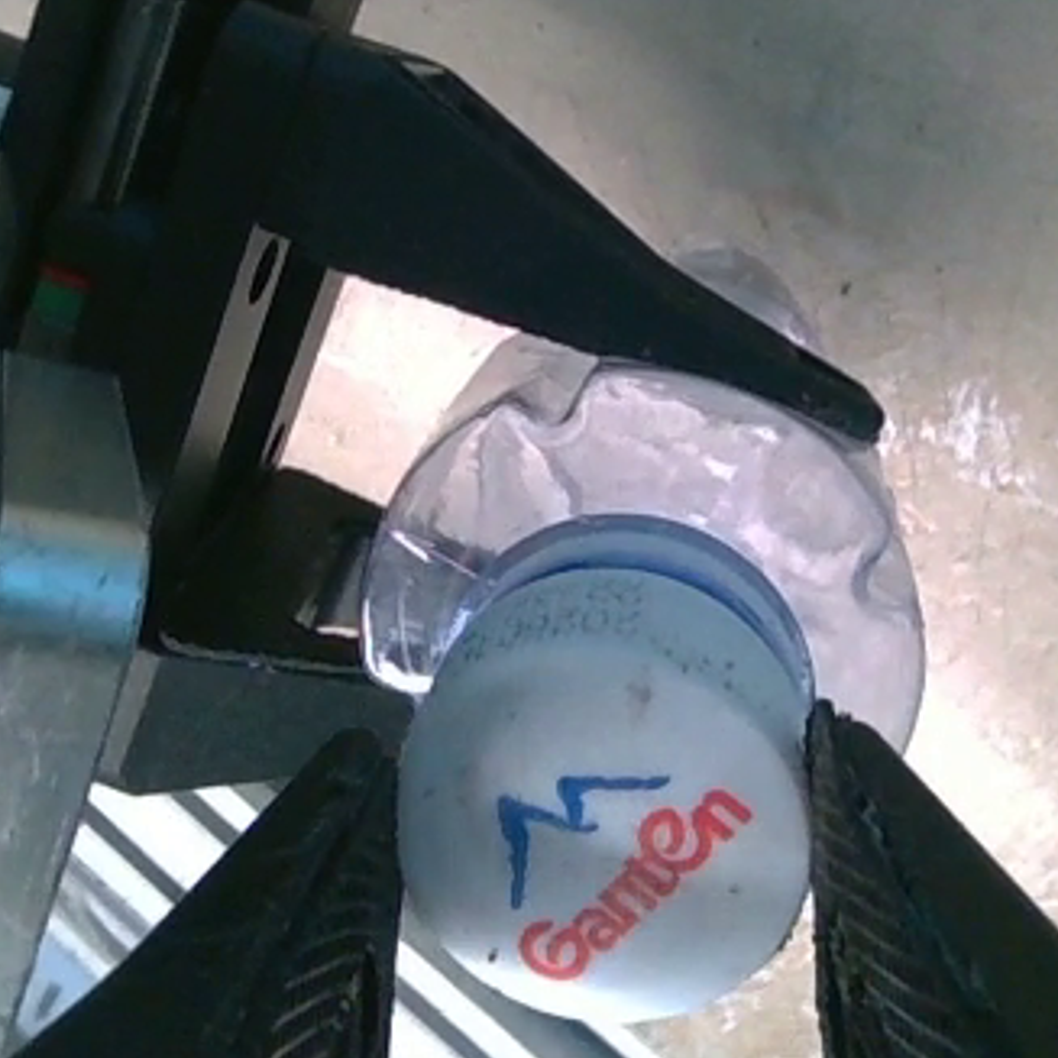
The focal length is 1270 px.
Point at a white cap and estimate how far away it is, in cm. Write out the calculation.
Location: (606, 849)
Opposite edges: (603, 567), (603, 1020)
Size in the image = 1020 - 567 = 453 px
Physical size: about 3.3 cm
Depth = focal length * physical size / size in the image = 1270 * 3.3 / 453 = 9.3 cm
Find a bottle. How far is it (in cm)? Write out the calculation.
Location: (629, 561)
Opposite edges: (482, 979), (752, 398)
Size in the image = sqrt((752 - 482)^2 + (979 - 398)^2) = 641 px
Physical size: about 5.6 cm
Depth = focal length * physical size / size in the image = 1270 * 5.6 / 641 = 11.1 cm
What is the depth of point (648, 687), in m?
0.093
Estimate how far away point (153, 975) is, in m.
0.060
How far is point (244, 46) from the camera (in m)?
0.122
